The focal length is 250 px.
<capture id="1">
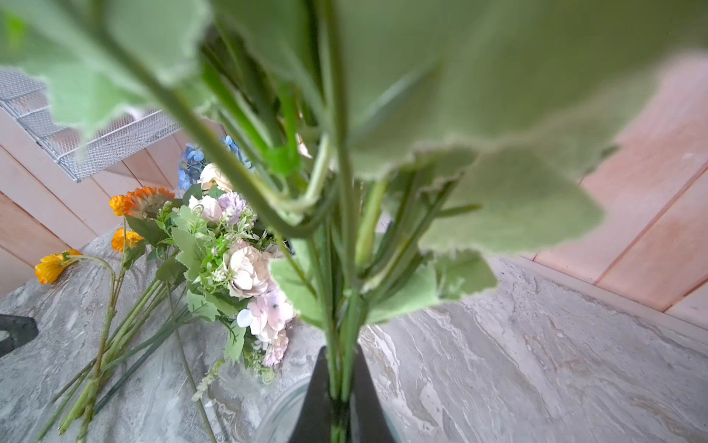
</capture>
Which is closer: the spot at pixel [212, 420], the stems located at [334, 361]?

The stems located at [334, 361]

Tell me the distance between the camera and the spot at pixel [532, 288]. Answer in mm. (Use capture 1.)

Approximately 330 mm

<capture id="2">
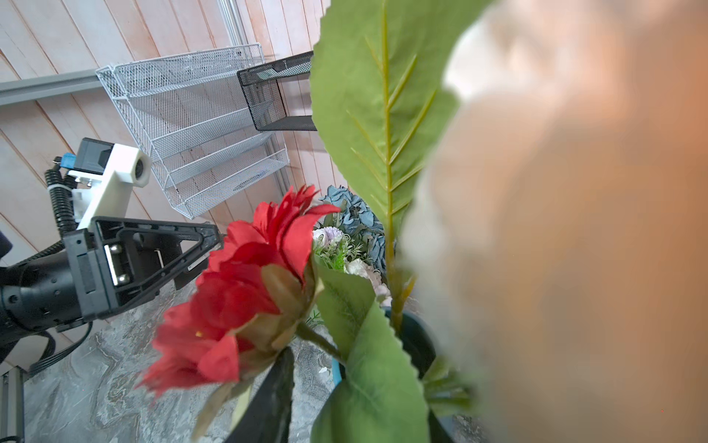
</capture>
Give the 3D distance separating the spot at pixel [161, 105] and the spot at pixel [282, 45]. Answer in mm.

Approximately 330 mm

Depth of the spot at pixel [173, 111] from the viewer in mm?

Approximately 611 mm

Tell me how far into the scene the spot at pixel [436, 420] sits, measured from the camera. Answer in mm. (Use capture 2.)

Approximately 60 mm

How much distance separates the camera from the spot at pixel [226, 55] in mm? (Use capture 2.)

Approximately 611 mm

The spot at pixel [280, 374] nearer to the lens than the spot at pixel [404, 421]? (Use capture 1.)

No

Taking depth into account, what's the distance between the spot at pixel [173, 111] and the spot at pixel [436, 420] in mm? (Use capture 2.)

Approximately 756 mm

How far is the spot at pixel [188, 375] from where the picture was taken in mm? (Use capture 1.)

Approximately 312 mm

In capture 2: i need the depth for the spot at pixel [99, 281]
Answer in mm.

Approximately 171 mm

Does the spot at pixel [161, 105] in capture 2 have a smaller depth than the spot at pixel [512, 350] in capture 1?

No

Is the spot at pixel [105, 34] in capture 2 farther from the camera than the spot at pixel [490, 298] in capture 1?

Yes

